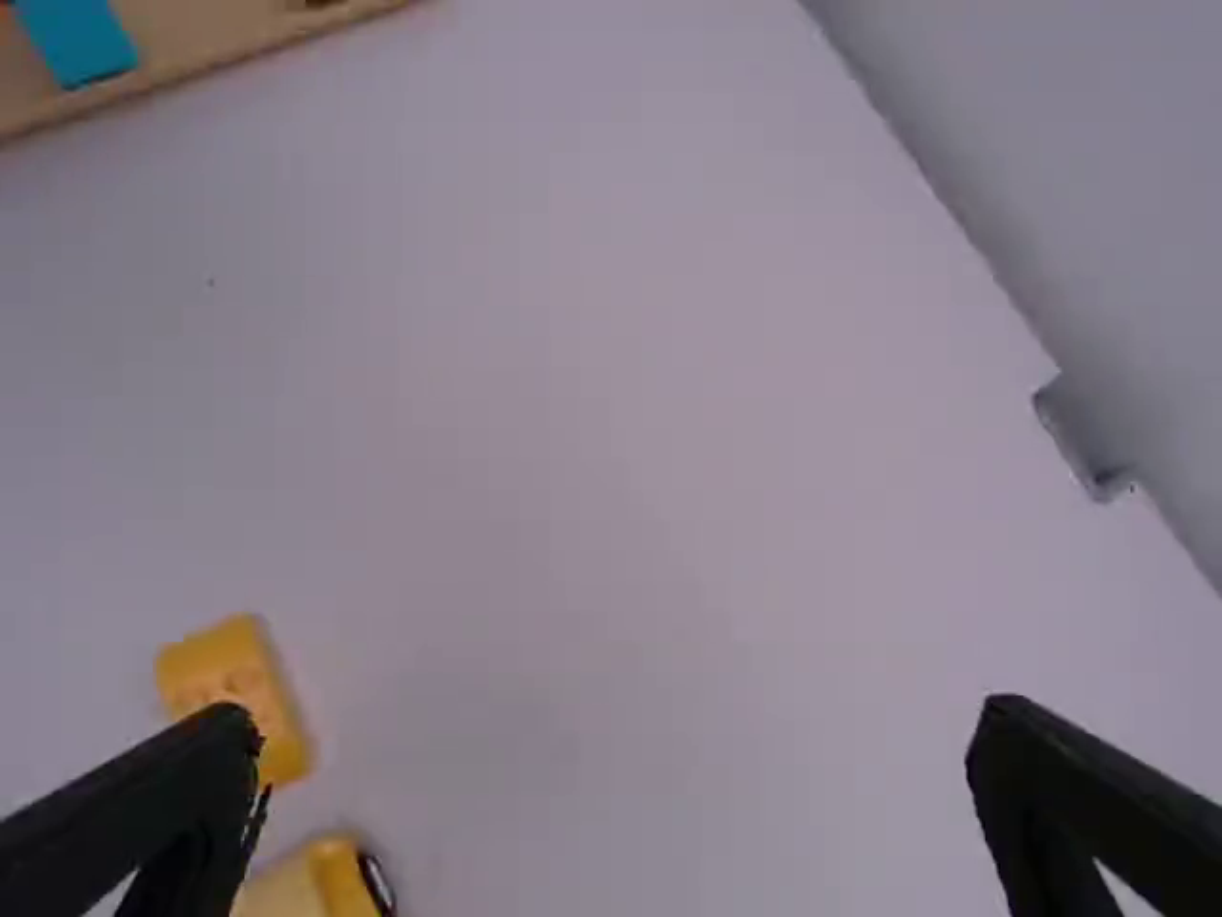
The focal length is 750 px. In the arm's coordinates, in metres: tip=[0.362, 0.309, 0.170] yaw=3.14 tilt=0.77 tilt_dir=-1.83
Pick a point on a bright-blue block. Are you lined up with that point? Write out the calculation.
Bright-blue block: pixel (83, 42)
Going straight down, the gripper lands at: (494, 709)
Gap right in the image ≈ -0.172 m
Gap up in the image ≈ 0.253 m
Image right, in the arm's axes = (cos(yaw), sin(yaw)) = (cos(3.14), sin(3.14)) = (-1.000, 0.002)
Image up, in the arm's axes = (-sin(yaw), cos(yaw)) = (-0.002, -1.000)
Move = gap right × image right + gap up × image up = -0.172 × (-1.000, 0.002) + 0.253 × (-0.002, -1.000) = (0.171, -0.253) m
Target = tip + move = (0.362, 0.309) + (0.171, -0.253) = (0.533, 0.056) m
Length of the move = √(0.171² + (-0.253)²) = 0.305 m
Lined up (within 0.02 m)? 0.305 ≥ 0.02, so no
